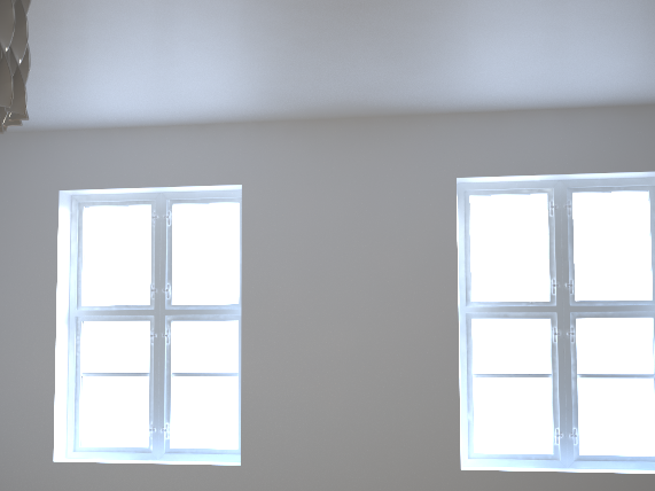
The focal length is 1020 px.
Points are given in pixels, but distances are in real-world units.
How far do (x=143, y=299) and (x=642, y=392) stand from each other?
3.13 meters

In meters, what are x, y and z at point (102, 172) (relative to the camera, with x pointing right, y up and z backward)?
(-1.43, 0.46, -6.43)

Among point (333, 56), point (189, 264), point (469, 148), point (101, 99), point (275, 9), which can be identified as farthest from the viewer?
point (189, 264)

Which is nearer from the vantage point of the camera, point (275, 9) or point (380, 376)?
point (275, 9)

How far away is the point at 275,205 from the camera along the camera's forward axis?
20.5ft

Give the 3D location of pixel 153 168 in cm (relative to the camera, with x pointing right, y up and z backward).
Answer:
(-110, 49, -638)

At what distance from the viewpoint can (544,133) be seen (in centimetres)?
603

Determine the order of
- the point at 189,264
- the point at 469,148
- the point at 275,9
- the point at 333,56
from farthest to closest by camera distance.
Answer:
the point at 189,264 → the point at 469,148 → the point at 333,56 → the point at 275,9

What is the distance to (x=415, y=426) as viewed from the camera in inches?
235

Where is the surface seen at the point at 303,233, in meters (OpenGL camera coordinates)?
(-0.15, 0.07, -6.19)

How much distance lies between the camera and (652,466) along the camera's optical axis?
5939 mm

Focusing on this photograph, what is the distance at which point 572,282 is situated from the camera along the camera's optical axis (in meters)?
6.14

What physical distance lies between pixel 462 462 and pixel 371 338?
927 millimetres

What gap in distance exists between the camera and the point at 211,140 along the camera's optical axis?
6.34 meters

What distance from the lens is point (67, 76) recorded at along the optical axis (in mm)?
5224

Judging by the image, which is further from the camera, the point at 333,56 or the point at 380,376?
the point at 380,376

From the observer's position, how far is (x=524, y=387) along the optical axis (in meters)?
6.14

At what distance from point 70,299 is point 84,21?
2.66 metres

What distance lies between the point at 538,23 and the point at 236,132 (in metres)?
2.39

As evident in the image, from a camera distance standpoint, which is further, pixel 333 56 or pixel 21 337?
pixel 21 337

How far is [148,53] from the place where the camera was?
15.9ft

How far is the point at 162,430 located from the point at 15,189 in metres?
1.82

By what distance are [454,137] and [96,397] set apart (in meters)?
2.82
